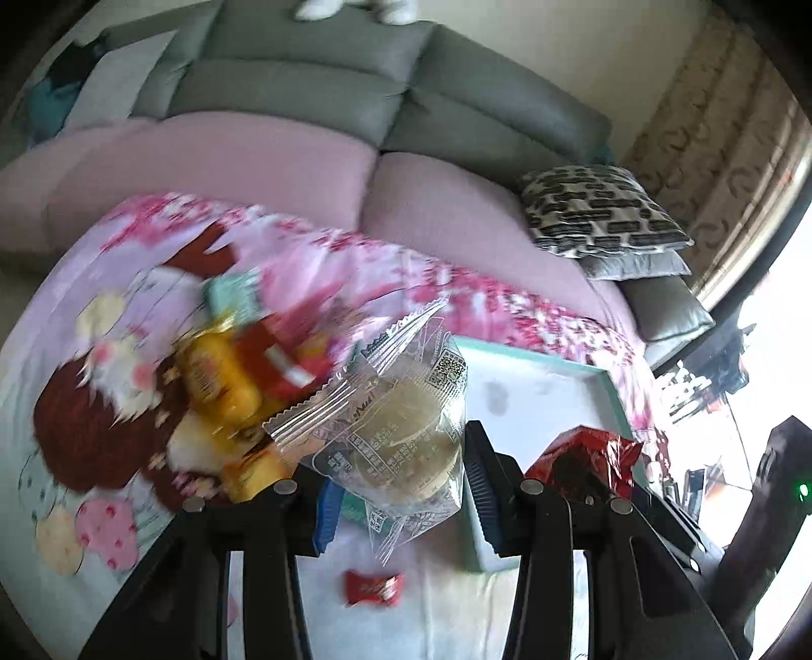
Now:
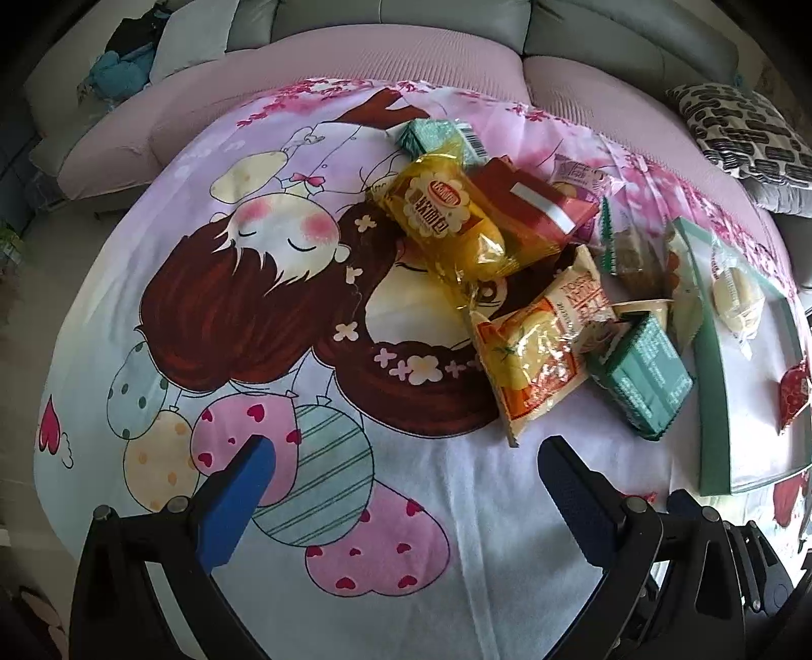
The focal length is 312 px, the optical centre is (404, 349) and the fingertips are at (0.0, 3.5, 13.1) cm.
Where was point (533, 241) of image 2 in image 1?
[269, 399]
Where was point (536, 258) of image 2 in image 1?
[271, 413]
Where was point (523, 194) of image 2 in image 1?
[271, 357]
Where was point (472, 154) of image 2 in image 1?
[248, 314]
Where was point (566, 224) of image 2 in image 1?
[301, 381]
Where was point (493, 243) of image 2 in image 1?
[235, 408]
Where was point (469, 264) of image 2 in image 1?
[223, 421]
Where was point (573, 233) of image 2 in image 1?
[306, 388]
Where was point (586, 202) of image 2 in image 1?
[324, 358]
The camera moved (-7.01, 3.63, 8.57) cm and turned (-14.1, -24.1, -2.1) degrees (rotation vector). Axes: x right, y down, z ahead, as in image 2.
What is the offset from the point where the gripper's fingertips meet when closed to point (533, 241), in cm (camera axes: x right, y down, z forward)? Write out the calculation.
Match in image 1: (269, 399)
Lens distortion: too large to triangulate
Depth ≈ 15.2 cm
Right of the camera ≈ 7.0 cm
Down from the camera ≈ -5.9 cm
From the fingertips = (right, down, depth) − fingertips = (7.0, -5.9, 15.2) − (0.0, 3.5, 13.1) = (7.0, -9.4, 2.1) cm
Between the fingers? no
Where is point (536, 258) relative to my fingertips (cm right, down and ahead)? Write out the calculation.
Match in image 1: (271, 413)
Lens distortion: too large to triangulate
Depth ≈ 15.2 cm
Right of the camera ≈ 7.1 cm
Down from the camera ≈ -4.9 cm
From the fingertips = (right, down, depth) − fingertips = (7.1, -4.9, 15.2) − (0.0, 3.5, 13.1) = (7.1, -8.4, 2.1) cm
Between the fingers? no
